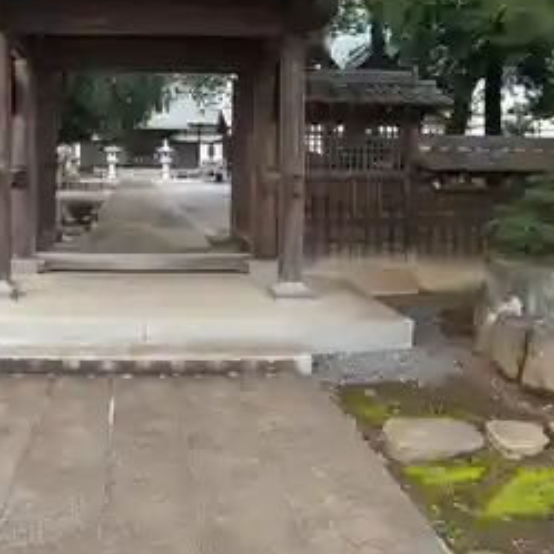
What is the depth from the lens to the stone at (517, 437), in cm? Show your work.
Opposite edges: (486, 438), (549, 440)
Actual size across the view ≈ 35.5 cm
Apparent size = sqrt((549 - 486)^2 + (440 - 438)^2) = 63 px
Focal length ≈ 990 px
Depth = focal length * actual size / apparent size = 990 * 35.5 / 63 = 557.9 cm
